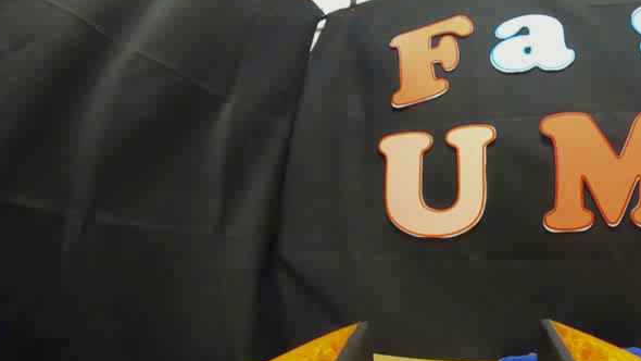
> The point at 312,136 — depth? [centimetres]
111 centimetres
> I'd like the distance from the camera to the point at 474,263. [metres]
0.73 metres
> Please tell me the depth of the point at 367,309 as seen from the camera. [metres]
0.86 metres
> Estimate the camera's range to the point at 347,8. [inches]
56 inches
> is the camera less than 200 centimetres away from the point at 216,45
yep
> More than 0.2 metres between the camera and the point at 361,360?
nope
